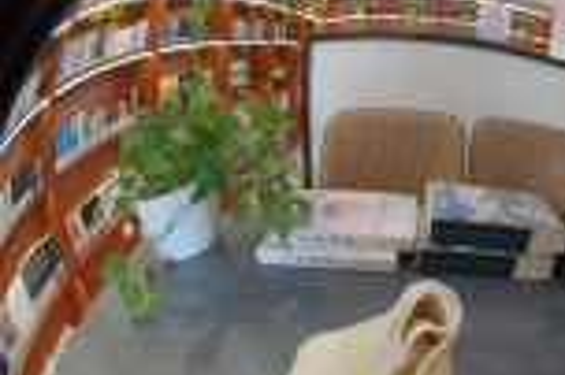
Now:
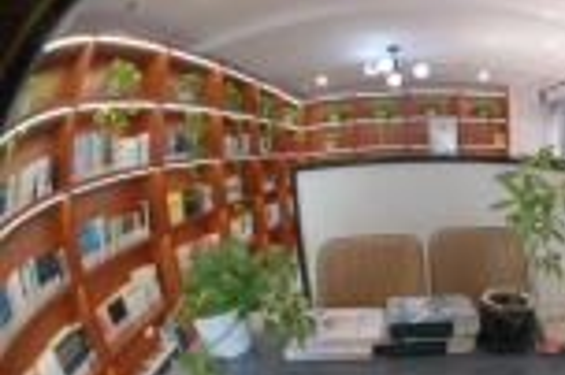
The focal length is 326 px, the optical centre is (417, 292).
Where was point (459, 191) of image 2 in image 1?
[505, 84]
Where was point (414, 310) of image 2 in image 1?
[470, 203]
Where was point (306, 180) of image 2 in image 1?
[321, 50]
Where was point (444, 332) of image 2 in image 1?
[515, 244]
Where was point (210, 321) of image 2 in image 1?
[153, 203]
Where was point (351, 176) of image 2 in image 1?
[377, 50]
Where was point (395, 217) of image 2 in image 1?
[426, 101]
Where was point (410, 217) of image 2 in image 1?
[444, 103]
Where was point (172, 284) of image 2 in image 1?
hidden
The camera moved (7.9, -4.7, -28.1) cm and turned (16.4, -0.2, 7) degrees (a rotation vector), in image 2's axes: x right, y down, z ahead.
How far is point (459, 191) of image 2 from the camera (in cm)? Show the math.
In image 1: (505, 84)
Lens distortion: too large to triangulate
Depth by eye ~ 170.0 cm
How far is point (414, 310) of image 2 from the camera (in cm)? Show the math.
In image 1: (470, 203)
Lens distortion: small
Without the rotation = (470, 203) rotated by (-16.4, 0.2, -7) degrees = (464, 293)
Parallax in x = 464 - 414 = 50 px
Pixels from centre = 464 - 417 = 47 px
Depth = (focal length * move right - pixels from centre * move ahead) / parallax = (326 * 7.9 - 47 * (-28.1)) / 50 = (2575.4 - (-1320.7)) / 50 = 3896.1 / 50 = 77.9 cm
